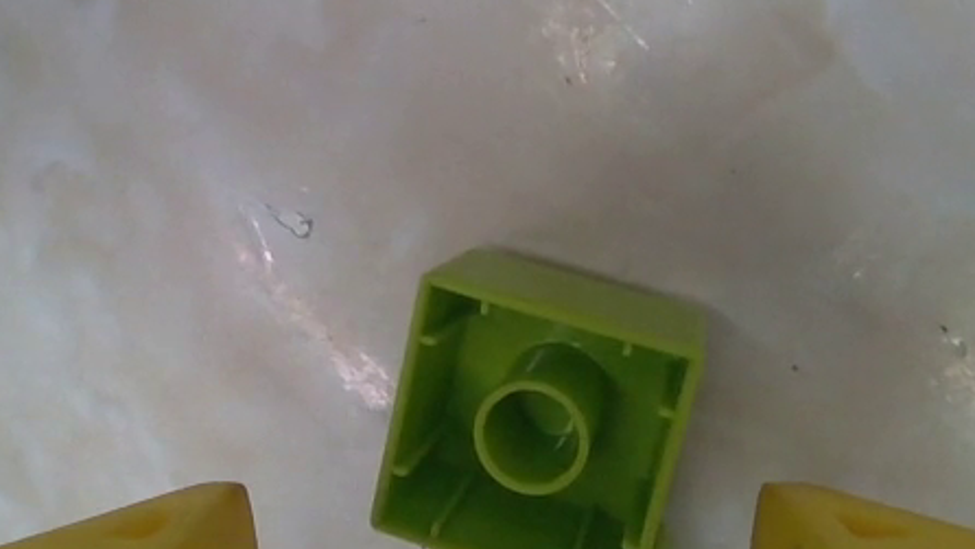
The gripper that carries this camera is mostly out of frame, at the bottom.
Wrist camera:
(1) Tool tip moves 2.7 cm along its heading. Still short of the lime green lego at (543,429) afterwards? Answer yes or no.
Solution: no
